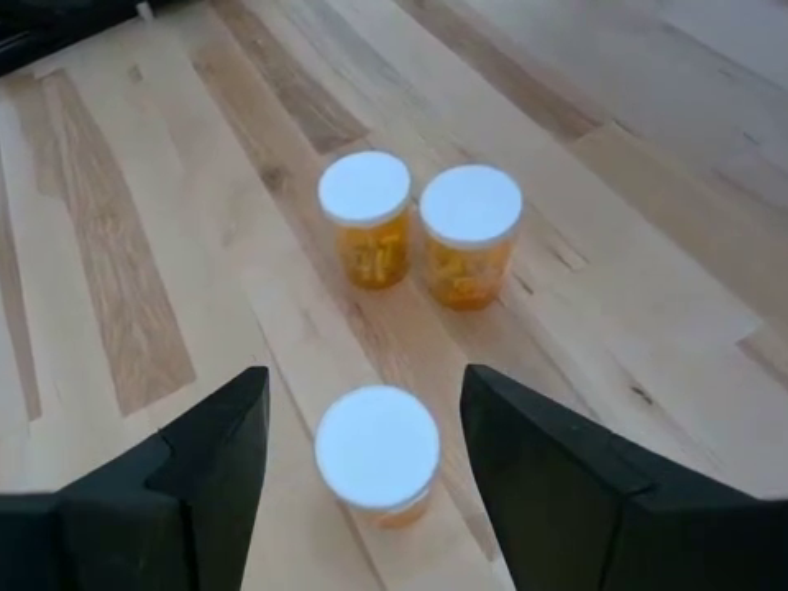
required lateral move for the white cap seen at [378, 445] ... right
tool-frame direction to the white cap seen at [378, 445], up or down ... down
